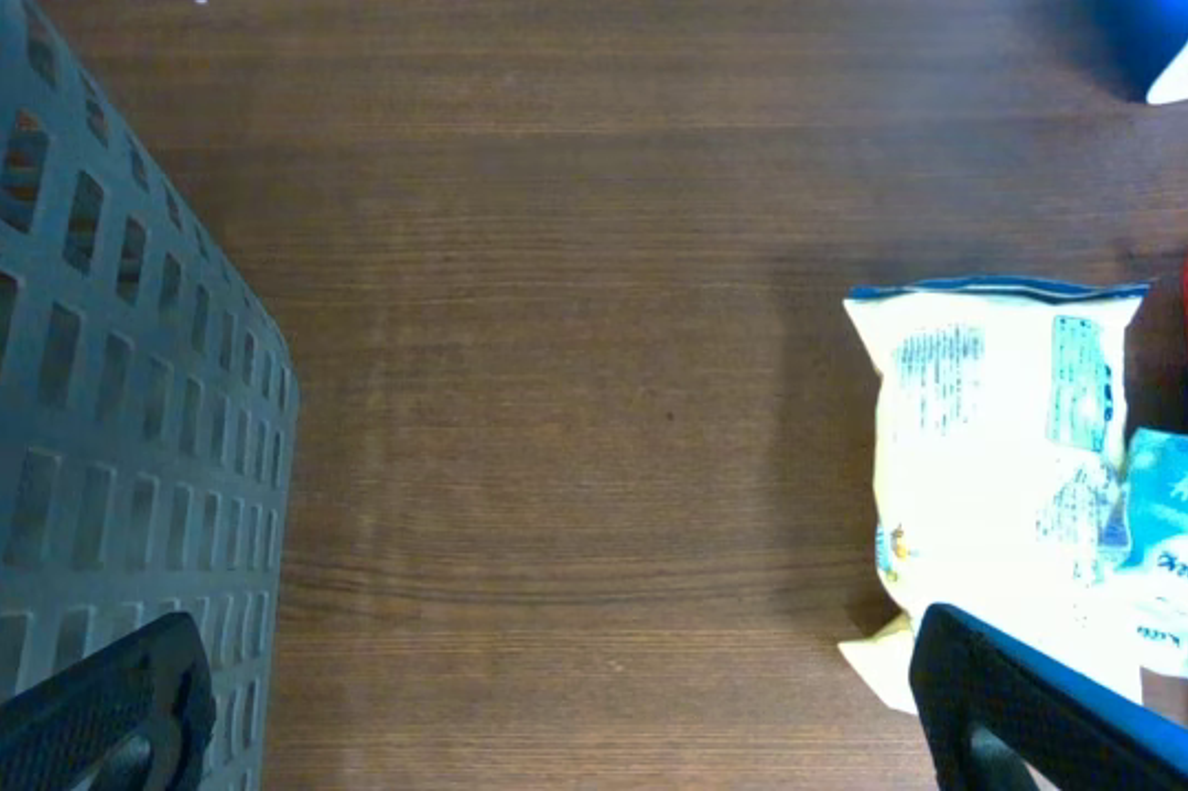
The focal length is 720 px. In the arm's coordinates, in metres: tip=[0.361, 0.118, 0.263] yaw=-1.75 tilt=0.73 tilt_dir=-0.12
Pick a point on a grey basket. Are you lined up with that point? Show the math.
Grey basket: at (80, 386)
Going straight down, the gripper lands at: (591, 610)
Error right in the image ≈ -0.122 m
Error up in the image ≈ 0.055 m
Image right, in the arm's axes = (cos(yaw), sin(yaw)) = (cos(-1.75), sin(-1.75)) = (-0.178, -0.984)
Image up, in the arm's axes = (-sin(yaw), cos(yaw)) = (0.984, -0.178)
Move = error right × image right + error up × image up = -0.122 × (-0.178, -0.984) + 0.055 × (0.984, -0.178) = (0.076, 0.110) m
New position = tip + move = (0.361, 0.118) + (0.076, 0.110) = (0.437, 0.228) m
Length of the move = √(0.076² + 0.110²) = 0.134 m
Lined up (within 0.02 m)? 0.134 ≥ 0.02, so no
